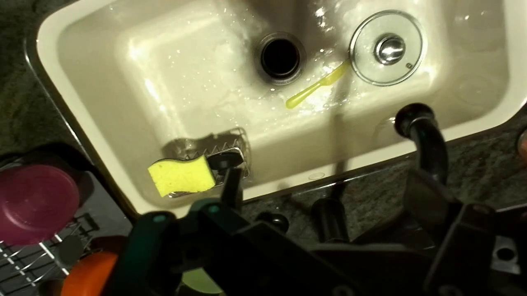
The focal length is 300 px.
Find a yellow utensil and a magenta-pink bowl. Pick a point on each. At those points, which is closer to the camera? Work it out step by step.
Yellow utensil: at (317, 87), depth ≈ 67.8 cm
Magenta-pink bowl: at (37, 204), depth ≈ 41.2 cm
Compare the depths: 41.2 < 67.8
Closer: magenta-pink bowl
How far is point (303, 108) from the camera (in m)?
0.70
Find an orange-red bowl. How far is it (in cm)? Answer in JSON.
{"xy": [88, 275], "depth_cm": 46.5}
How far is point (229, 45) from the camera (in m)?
0.66
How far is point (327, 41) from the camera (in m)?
0.64
